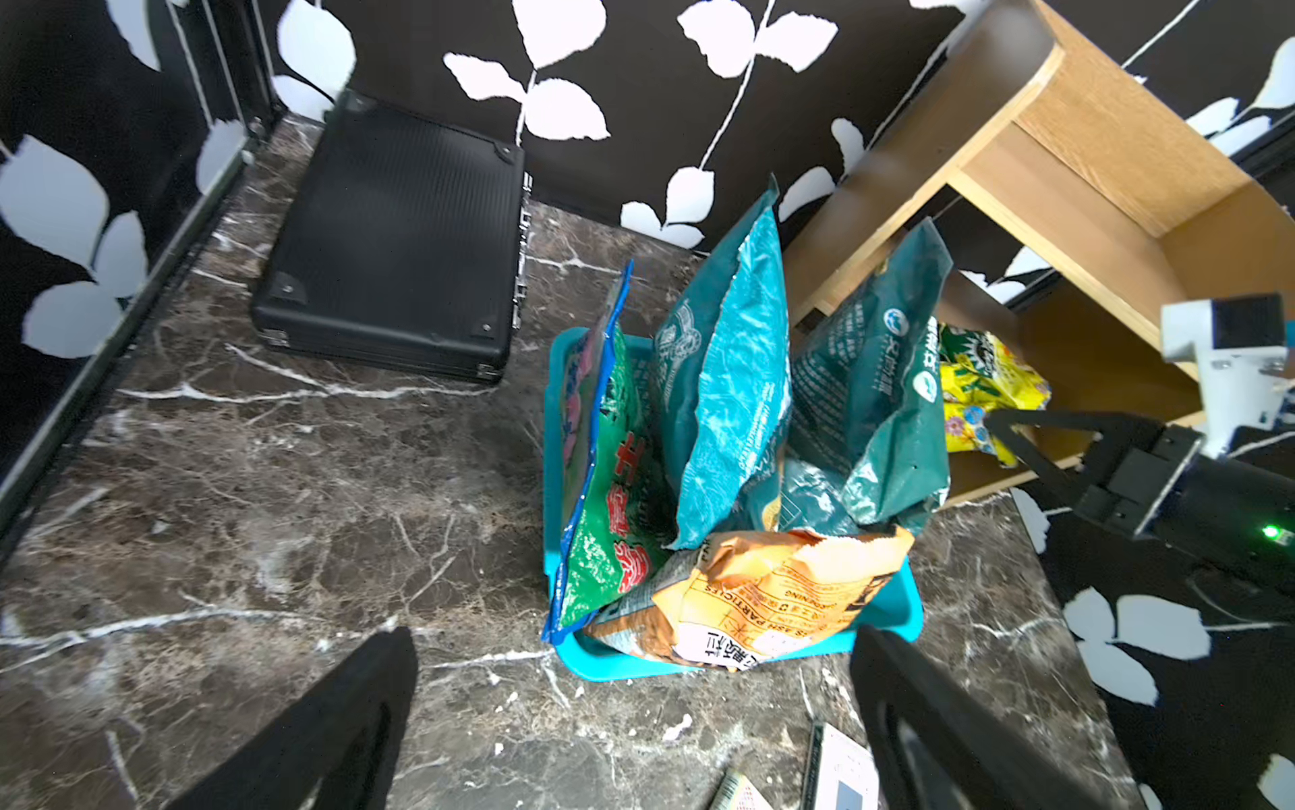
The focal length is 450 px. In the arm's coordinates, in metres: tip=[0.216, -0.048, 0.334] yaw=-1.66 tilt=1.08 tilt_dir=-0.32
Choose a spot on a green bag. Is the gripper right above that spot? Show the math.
Green bag: pixel (609, 491)
Spot straight below the gripper: (472, 689)
Error right in the image ≈ 0.042 m
Error up in the image ≈ 0.089 m
Image right, in the arm's axes = (cos(yaw), sin(yaw)) = (cos(-1.66), sin(-1.66)) = (-0.089, -0.996)
Image up, in the arm's axes = (-sin(yaw), cos(yaw)) = (0.996, -0.089)
Move = error right * image right + error up * image up = 0.042 * (-0.089, -0.996) + 0.089 * (0.996, -0.089) = (0.085, -0.050) m
New position = tip + move = (0.216, -0.048) + (0.085, -0.050) = (0.301, -0.098) m
Length of the move = sqrt(0.085^2 + (-0.050)^2) = 0.099 m
Lined up (within 0.02 m)? 0.099 >= 0.02, so no
